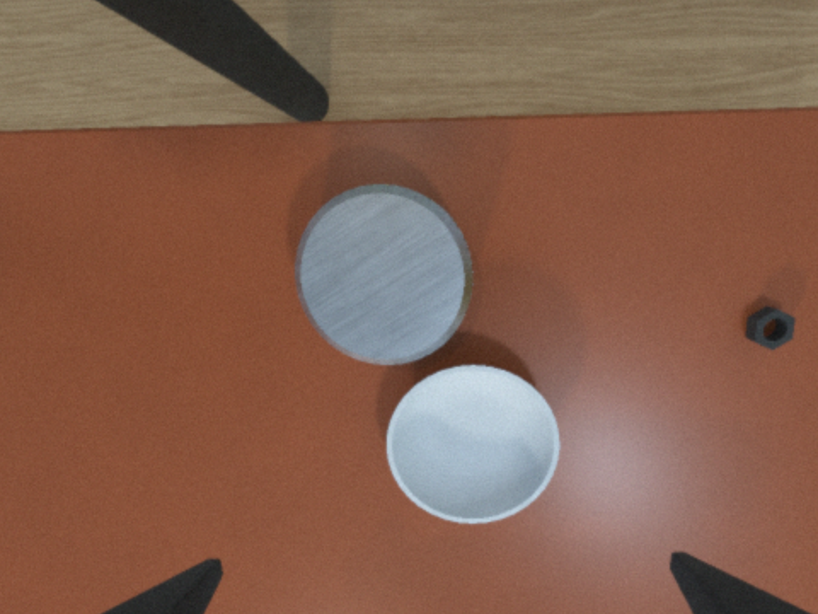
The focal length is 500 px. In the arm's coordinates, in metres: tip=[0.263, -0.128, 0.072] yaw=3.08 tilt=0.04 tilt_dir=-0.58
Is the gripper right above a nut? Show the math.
Nut: pixel (779, 331)
Going straight down, the gripper lands at: (455, 373)
Gap right in the image ≈ 0.173 m
Gap up in the image ≈ 0.017 m
Image right, in the arm's axes = (cos(yaw), sin(yaw)) = (cos(3.08), sin(3.08)) = (-0.998, 0.062)
Image up, in the arm's axes = (-sin(yaw), cos(yaw)) = (-0.062, -0.998)
Move = gap right × image right + gap up × image up = 0.173 × (-0.998, 0.062) + 0.017 × (-0.062, -0.998) = (-0.174, -0.006) m
Goal = tip + move = (0.263, -0.128) + (-0.174, -0.006) = (0.089, -0.134) m
Length of the move = √((-0.174)² + (-0.006)²) = 0.174 m
Lined up (within 0.02 m)? 0.174 ≥ 0.02, so no
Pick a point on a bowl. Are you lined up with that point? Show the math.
Bowl: pixel (472, 444)
Going straight down, the gripper lands at: (455, 373)
Gap right in the image ≈ 0.010 m
Gap up in the image ≈ -0.049 m
Image right, in the arm's axes = (cos(yaw), sin(yaw)) = (cos(3.08), sin(3.08)) = (-0.998, 0.062)
Image up, in the arm's axes = (-sin(yaw), cos(yaw)) = (-0.062, -0.998)
Move = gap right × image right + gap up × image up = 0.010 × (-0.998, 0.062) + (-0.049) × (-0.062, -0.998) = (-0.007, 0.050) m
Goal = tip + move = (0.263, -0.128) + (-0.007, 0.050) = (0.256, -0.078) m
Length of the move = √((-0.007)² + 0.050²) = 0.050 m
Lined up (within 0.02 m)? 0.050 ≥ 0.02, so no
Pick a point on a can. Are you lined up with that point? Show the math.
Can: pixel (384, 273)
Going straight down, the gripper lands at: (455, 373)
Gap right in the image ≈ -0.032 m
Gap up in the image ≈ 0.052 m
Image right, in the arm's axes = (cos(yaw), sin(yaw)) = (cos(3.08), sin(3.08)) = (-0.998, 0.062)
Image up, in the arm's axes = (-sin(yaw), cos(yaw)) = (-0.062, -0.998)
Move = gap right × image right + gap up × image up = -0.032 × (-0.998, 0.062) + 0.052 × (-0.062, -0.998) = (0.029, -0.054) m
Goal = tip + move = (0.263, -0.128) + (0.029, -0.054) = (0.292, -0.182) m
Length of the move = √(0.029² + (-0.054)²) = 0.061 m
Lined up (within 0.02 m)? 0.061 ≥ 0.02, so no
